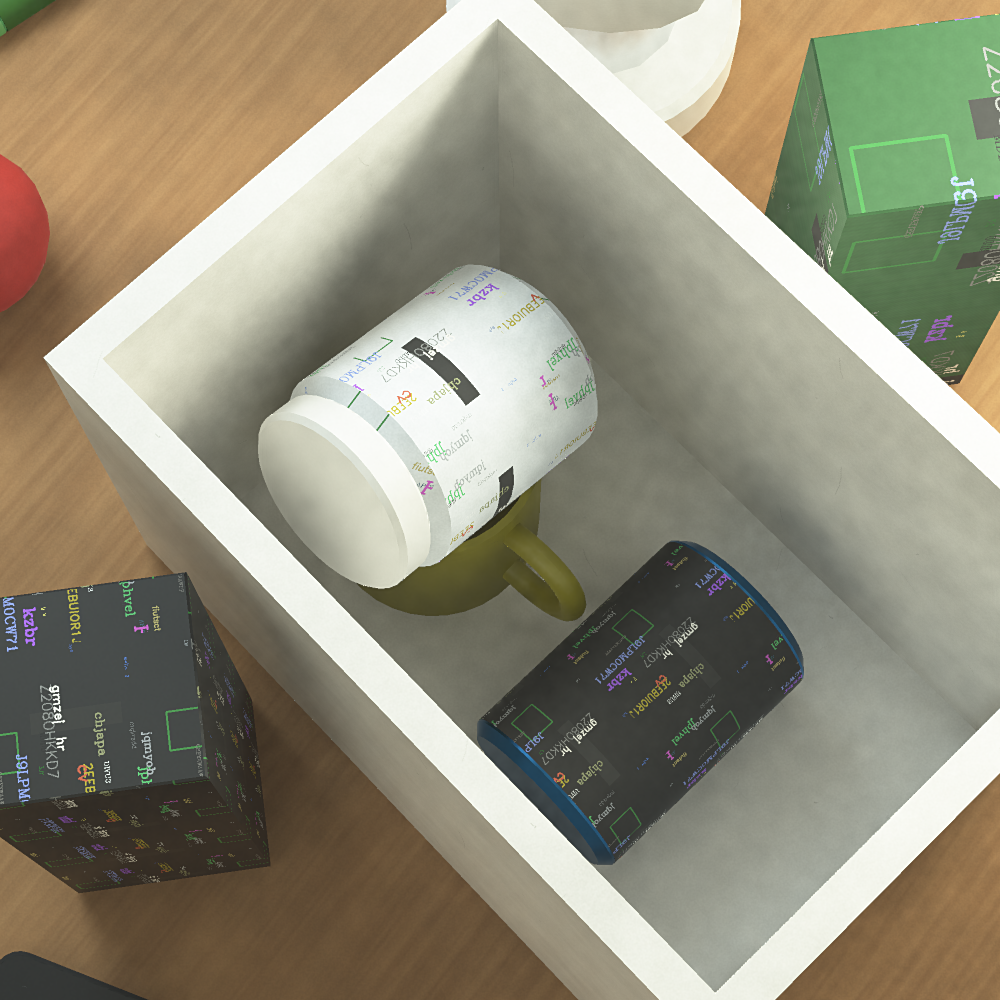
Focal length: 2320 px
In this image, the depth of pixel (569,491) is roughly 0.95 metres.
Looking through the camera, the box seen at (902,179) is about 0.78 metres away.
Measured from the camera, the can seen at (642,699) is 0.85 metres away.
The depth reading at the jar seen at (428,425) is 0.77 metres.
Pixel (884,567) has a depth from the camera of 0.86 metres.
